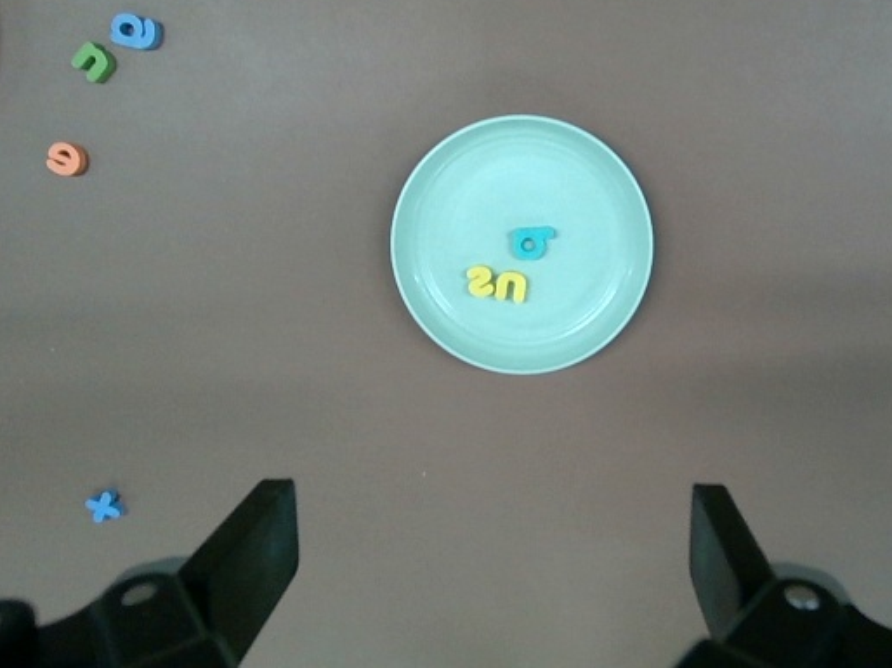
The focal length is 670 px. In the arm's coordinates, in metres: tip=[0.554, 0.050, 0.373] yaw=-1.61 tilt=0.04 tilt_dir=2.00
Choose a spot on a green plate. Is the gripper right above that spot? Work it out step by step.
Green plate: at (585, 183)
Where the gripper would land: (541, 268)
Gap right in the picture ≈ 0.035 m
Gap up in the picture ≈ 0.066 m
Picture right, in the arm's axes = (cos(yaw), sin(yaw)) = (cos(-1.61), sin(-1.61)) = (-0.039, -0.999)
Picture up, in the arm's axes = (-sin(yaw), cos(yaw)) = (0.999, -0.039)
Move = gap right × picture right + gap up × picture up = 0.035 × (-0.039, -0.999) + 0.066 × (0.999, -0.039) = (0.065, -0.038) m
New position = tip + move = (0.554, 0.050) + (0.065, -0.038) = (0.619, 0.012) m
Distance to move = √(0.065² + (-0.038)²) = 0.075 m
Lined up (within 0.02 m)? 0.075 ≥ 0.02, so no
